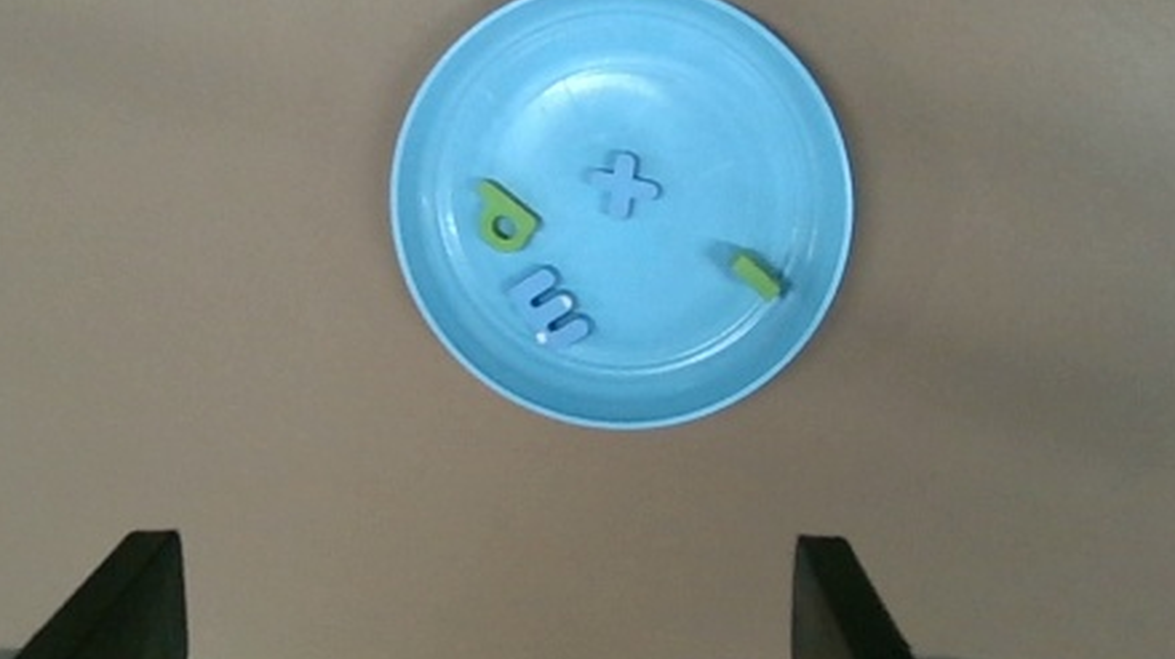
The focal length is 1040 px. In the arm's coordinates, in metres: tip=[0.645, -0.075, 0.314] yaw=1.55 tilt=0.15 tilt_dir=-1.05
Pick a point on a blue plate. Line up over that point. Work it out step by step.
Blue plate: pixel (626, 185)
Going straight down, the gripper lands at: (620, 225)
Offset right in the picture ≈ 0.004 m
Offset up in the picture ≈ 0.019 m
Picture right, in the arm's axes = (cos(yaw), sin(yaw)) = (cos(1.55), sin(1.55)) = (0.021, 1.000)
Picture up, in the arm's axes = (-sin(yaw), cos(yaw)) = (-1.000, 0.021)
Move = offset right × picture right + offset up × picture up = 0.004 × (0.021, 1.000) + 0.019 × (-1.000, 0.021) = (-0.019, 0.004) m
Target = tip + move = (0.645, -0.075) + (-0.019, 0.004) = (0.626, -0.071) m
Length of the move = √((-0.019)² + 0.004²) = 0.019 m
Lined up to begin with (within 0.02 m)? 0.019 < 0.02, so yes
